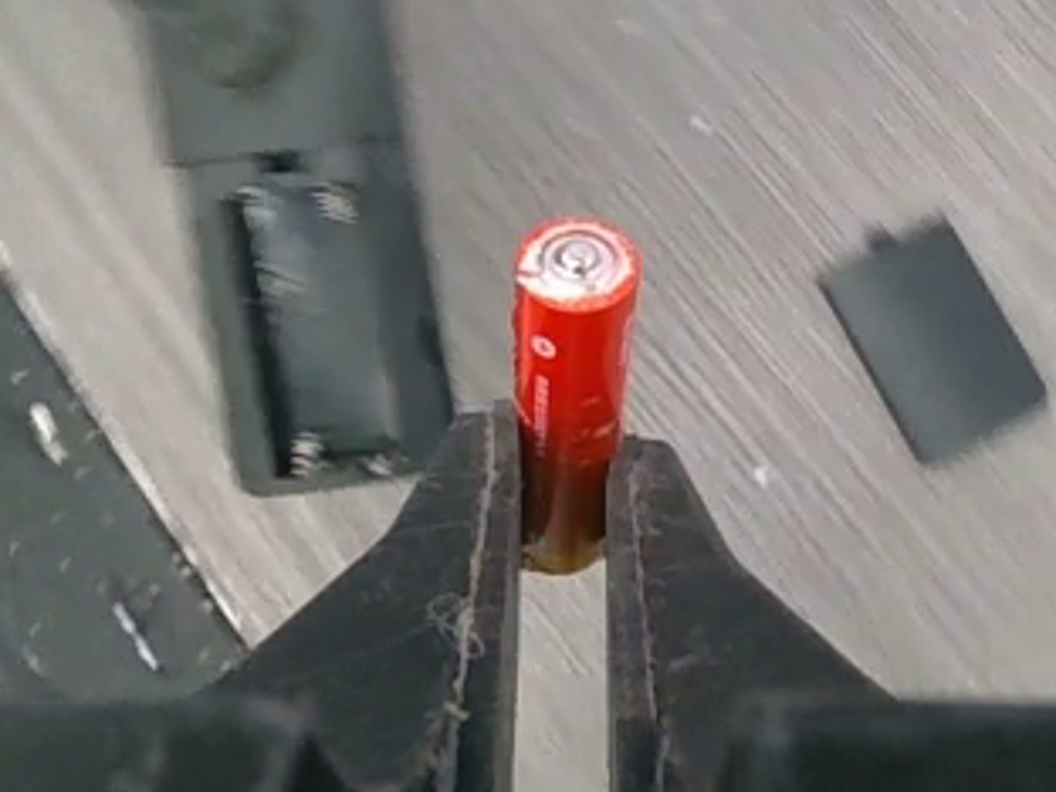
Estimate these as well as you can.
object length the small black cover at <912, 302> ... 0.060 metres.
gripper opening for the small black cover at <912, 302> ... 0.038 metres.
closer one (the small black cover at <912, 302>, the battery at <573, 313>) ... The battery.
